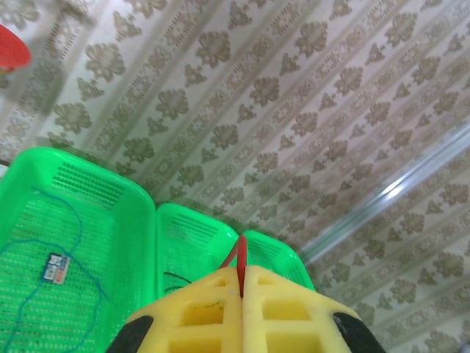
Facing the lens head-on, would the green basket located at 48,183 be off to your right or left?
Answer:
Right
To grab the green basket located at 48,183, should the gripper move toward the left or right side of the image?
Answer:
Left
